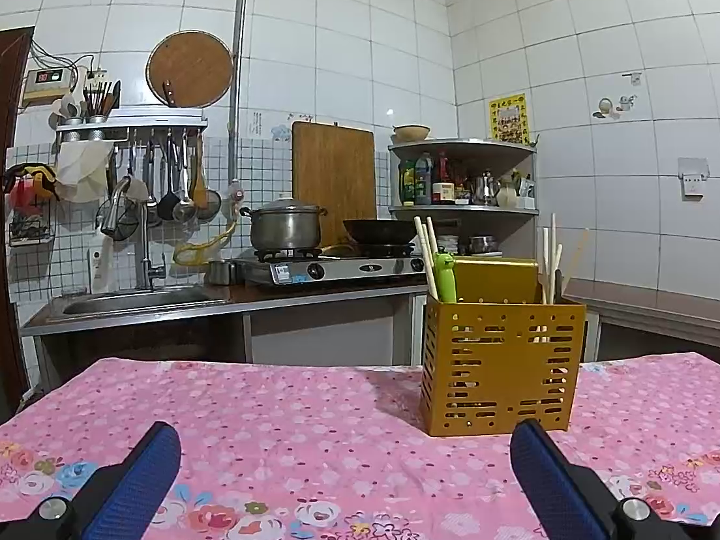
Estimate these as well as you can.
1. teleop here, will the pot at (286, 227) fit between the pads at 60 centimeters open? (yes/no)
Yes.
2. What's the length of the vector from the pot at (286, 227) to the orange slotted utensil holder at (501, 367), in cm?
106.1 centimeters.
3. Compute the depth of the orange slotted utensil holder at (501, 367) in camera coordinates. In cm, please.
35.2 centimeters.
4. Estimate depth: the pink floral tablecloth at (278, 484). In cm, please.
28.5 centimeters.
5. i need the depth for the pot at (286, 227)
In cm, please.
130.3 centimeters.
